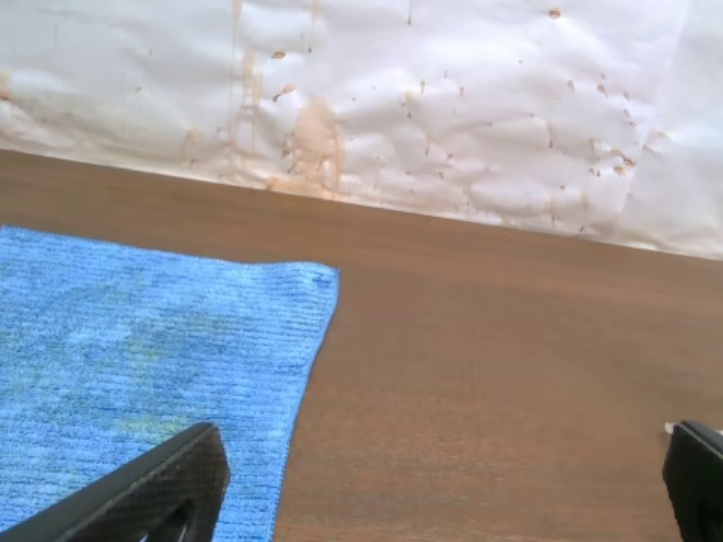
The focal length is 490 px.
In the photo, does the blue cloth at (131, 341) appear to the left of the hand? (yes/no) Yes.
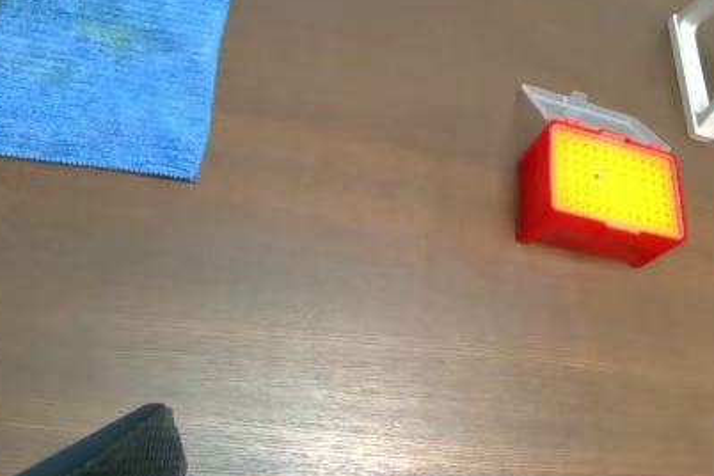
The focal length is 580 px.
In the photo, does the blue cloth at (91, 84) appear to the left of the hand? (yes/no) Yes.
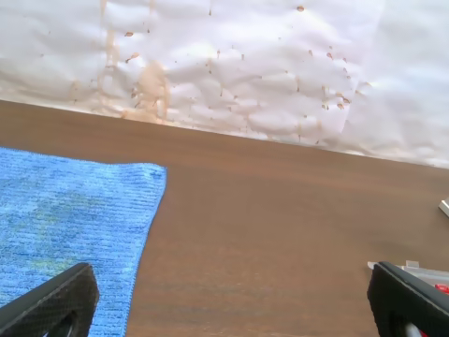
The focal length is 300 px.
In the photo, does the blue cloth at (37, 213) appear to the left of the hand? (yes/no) Yes.
